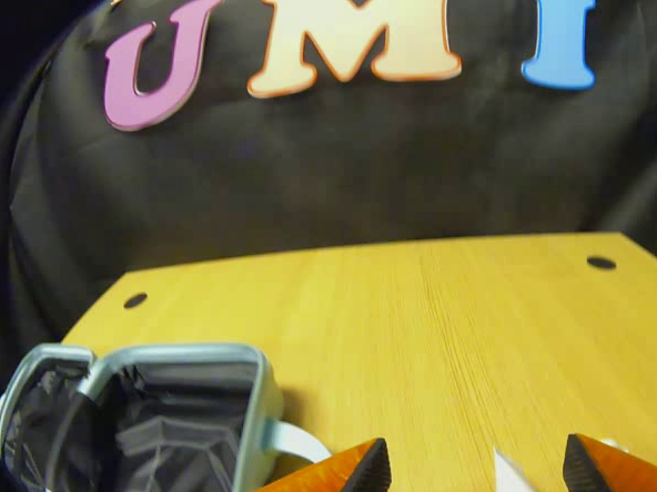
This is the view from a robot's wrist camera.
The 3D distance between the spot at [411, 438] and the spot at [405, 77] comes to 559mm.
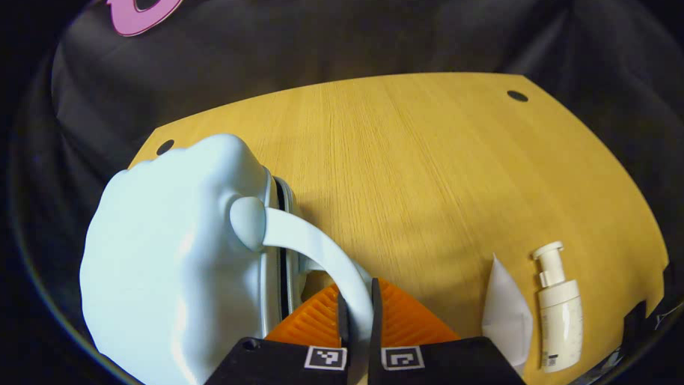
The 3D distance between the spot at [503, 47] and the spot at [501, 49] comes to 9mm.
